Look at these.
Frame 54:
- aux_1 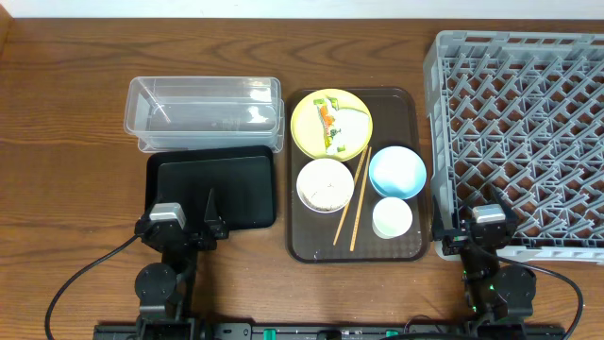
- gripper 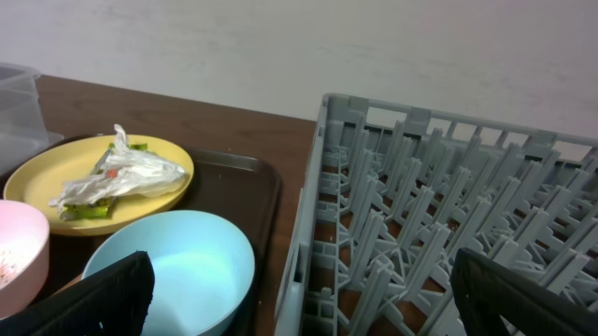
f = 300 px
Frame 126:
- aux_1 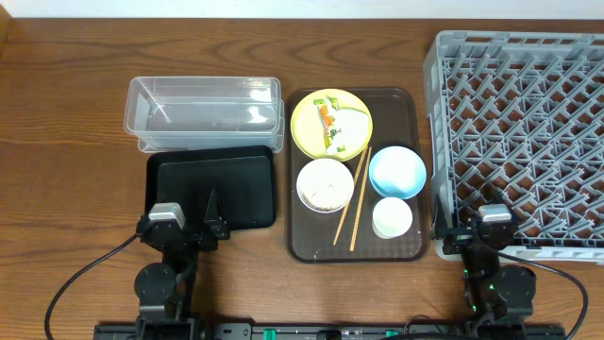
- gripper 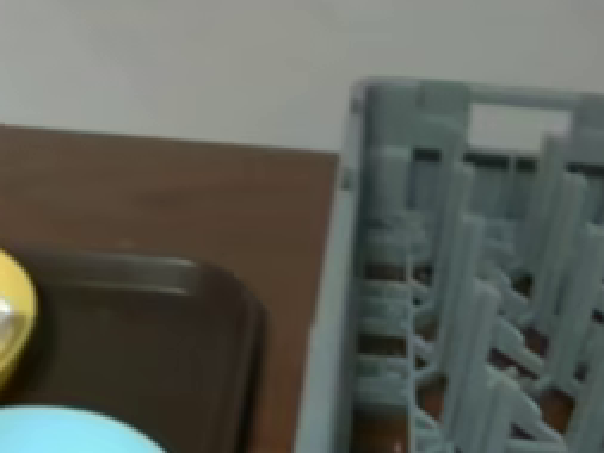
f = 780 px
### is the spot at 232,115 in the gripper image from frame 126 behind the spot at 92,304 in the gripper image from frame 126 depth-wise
yep

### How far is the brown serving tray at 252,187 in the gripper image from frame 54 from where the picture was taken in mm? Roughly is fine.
397

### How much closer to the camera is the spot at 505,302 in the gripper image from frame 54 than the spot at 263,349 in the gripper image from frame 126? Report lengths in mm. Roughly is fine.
318

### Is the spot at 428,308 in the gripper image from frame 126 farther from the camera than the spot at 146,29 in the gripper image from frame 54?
nope

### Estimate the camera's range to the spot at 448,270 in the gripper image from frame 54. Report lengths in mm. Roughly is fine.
301

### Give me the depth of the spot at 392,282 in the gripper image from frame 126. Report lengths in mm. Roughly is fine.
446

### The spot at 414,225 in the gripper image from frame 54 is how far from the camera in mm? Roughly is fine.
302

